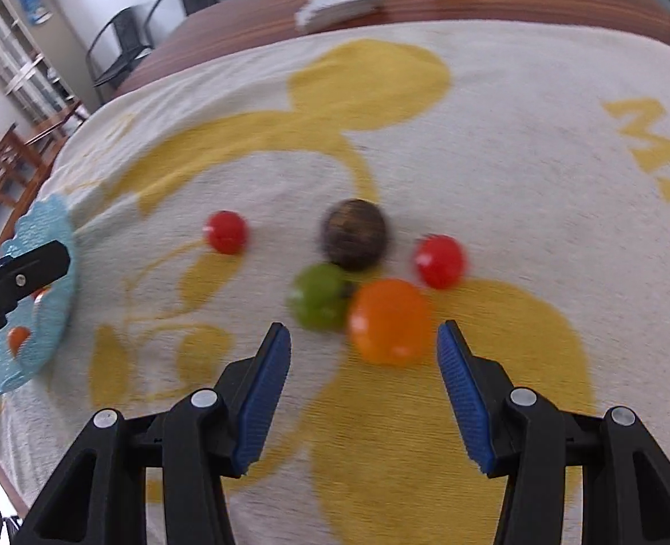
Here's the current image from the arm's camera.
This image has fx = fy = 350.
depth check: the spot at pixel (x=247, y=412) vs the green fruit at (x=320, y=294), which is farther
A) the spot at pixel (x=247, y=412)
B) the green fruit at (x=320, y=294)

B

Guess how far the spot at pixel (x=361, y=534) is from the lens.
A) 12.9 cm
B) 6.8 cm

A

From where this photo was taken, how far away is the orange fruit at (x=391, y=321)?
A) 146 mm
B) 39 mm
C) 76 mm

A

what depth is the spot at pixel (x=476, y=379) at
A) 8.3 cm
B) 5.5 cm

A

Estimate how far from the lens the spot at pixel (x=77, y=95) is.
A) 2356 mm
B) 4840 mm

A

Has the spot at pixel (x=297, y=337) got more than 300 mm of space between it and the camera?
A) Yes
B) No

B

